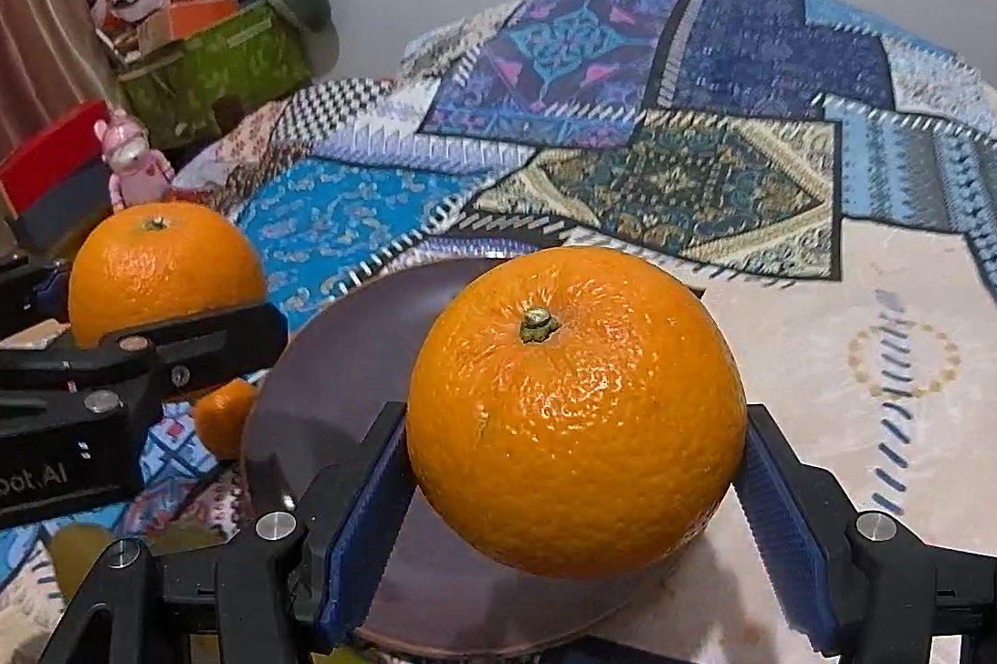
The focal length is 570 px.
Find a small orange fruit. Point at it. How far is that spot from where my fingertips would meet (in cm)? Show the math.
Where the fingertips would meet: at (575, 433), depth ≈ 12.9 cm
Small orange fruit: at (574, 419), depth ≈ 8.7 cm
Forward = object depth − fingertip depth = 8.7 − 12.9 = -4.2 cm
Right of the fingertips ≈ 0.0 cm
Down from the fingertips ≈ -1.4 cm
Straight-line distance = √(forward² + right² + down²) = √((-4.2)² + 0.0² + (-1.4)²) = 4.4 cm
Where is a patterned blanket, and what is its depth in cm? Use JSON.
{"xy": [848, 201], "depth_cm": 36.3}
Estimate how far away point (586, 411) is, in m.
0.087
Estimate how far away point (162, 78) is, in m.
1.181
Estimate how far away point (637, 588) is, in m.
0.166
